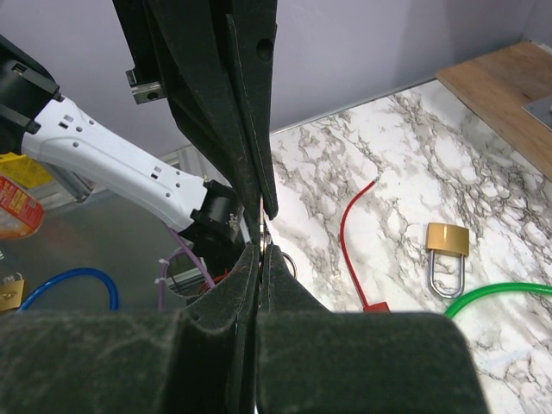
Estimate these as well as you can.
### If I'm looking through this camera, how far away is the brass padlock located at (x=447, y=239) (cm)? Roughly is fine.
49

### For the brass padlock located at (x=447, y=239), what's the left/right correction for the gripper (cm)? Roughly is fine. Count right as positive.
25

